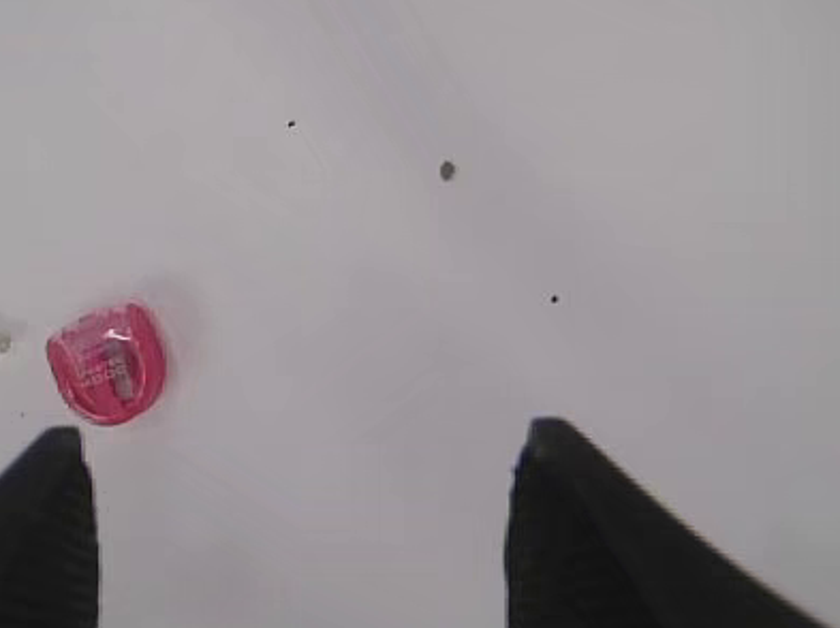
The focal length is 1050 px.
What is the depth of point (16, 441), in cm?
39.3
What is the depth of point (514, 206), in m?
0.369
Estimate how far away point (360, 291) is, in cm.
37.6
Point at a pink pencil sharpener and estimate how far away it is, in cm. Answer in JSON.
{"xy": [110, 364], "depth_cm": 37.1}
